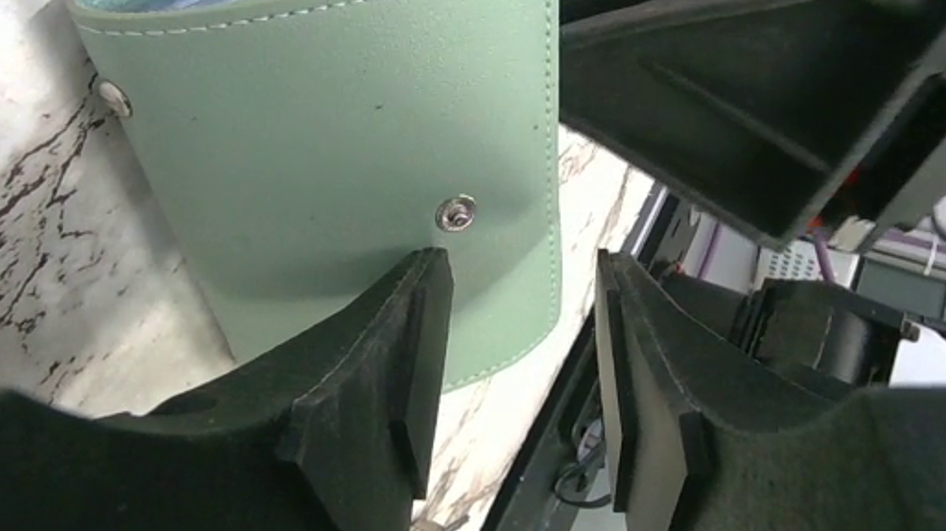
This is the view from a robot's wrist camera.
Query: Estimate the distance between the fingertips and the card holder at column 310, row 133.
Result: 51 millimeters
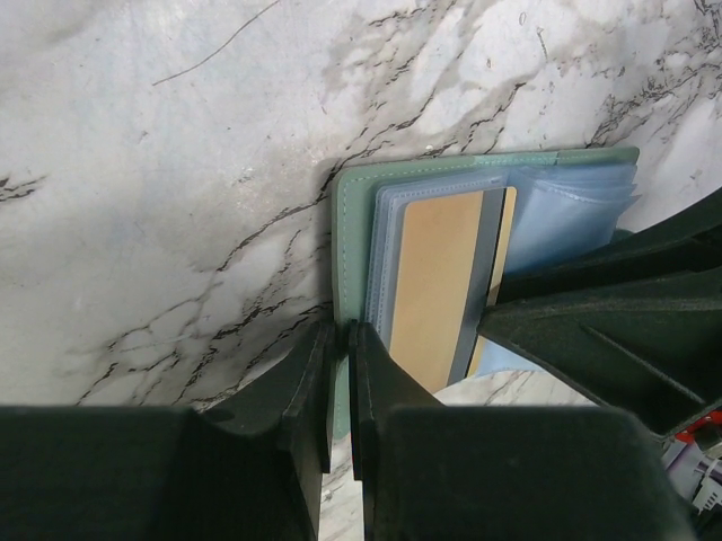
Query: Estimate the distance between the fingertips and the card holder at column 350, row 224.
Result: 37 millimeters
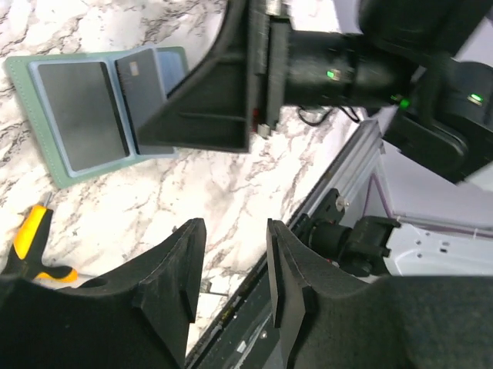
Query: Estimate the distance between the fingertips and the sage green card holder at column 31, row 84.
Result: 212 millimeters
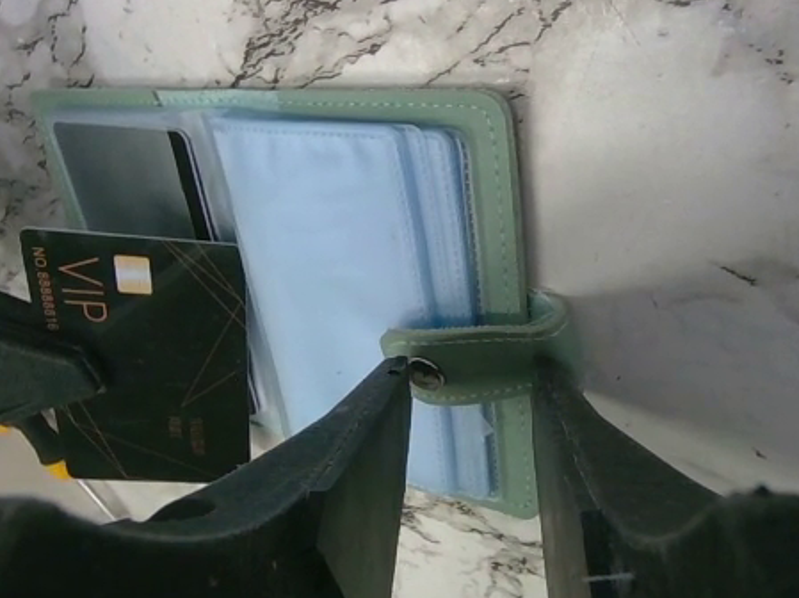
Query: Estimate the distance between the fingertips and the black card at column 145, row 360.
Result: 101 millimeters
